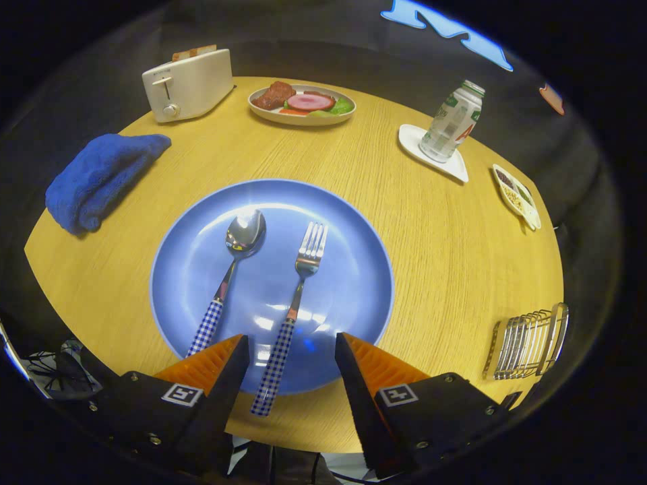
Between the fork seen at (296, 296) and the spoon seen at (230, 273), the distance is 6.0 cm.
Between the round wooden table seen at (441, 236) and the bottle seen at (453, 121), the distance is 21.9 cm.
Between the blue plate seen at (353, 283) and the spot at pixel (305, 176), the distance is 16.2 cm.
Between the spot at pixel (282, 124) and the spot at pixel (172, 391), the distance is 41.0 cm.
